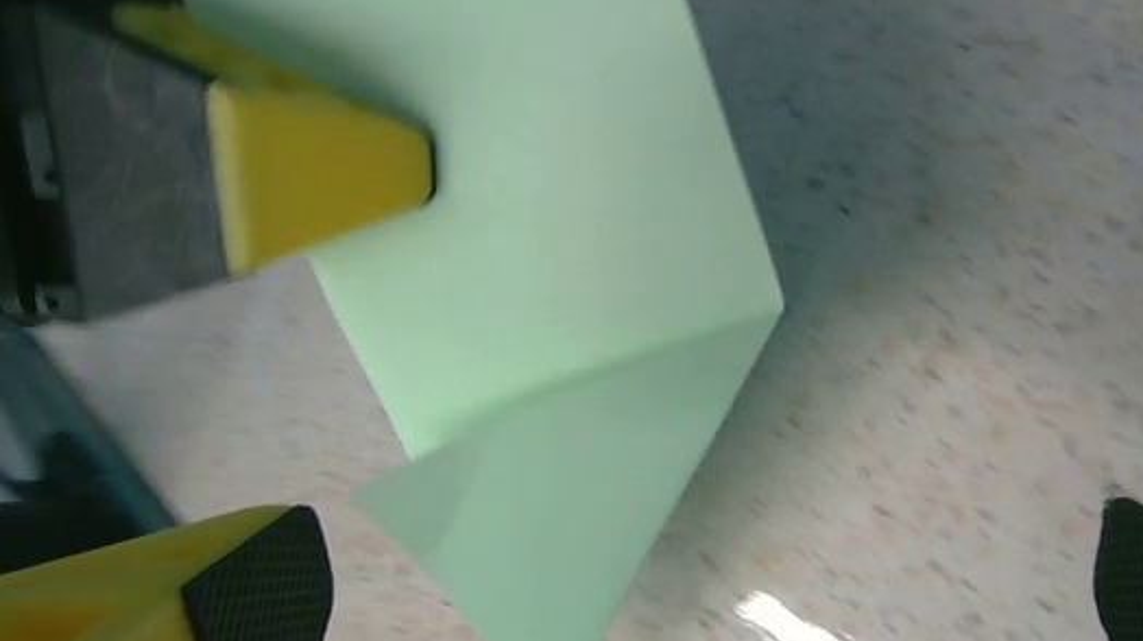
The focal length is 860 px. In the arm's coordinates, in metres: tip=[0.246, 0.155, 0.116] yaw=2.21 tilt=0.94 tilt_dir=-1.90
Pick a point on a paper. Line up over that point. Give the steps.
Paper: at (559, 325)
Spot straight below the gripper: (1038, 508)
Gap right in the image ≈ -0.067 m
Gap up in the image ≈ 0.036 m
Image right, in the arm's axes = (cos(yaw), sin(yaw)) = (cos(2.21), sin(2.21)) = (-0.597, 0.803)
Image up, in the arm's axes = (-sin(yaw), cos(yaw)) = (-0.803, -0.597)
Move = gap right * image right + gap up * image up = -0.067 * (-0.597, 0.803) + 0.036 * (-0.803, -0.597) = (0.011, -0.075) m
New position = tip + move = (0.246, 0.155) + (0.011, -0.075) = (0.257, 0.080) m
Distance to move = sqrt(0.011^2 + (-0.075)^2) = 0.076 m
Already lined up (within 0.02 m)? 0.076 >= 0.02, so no
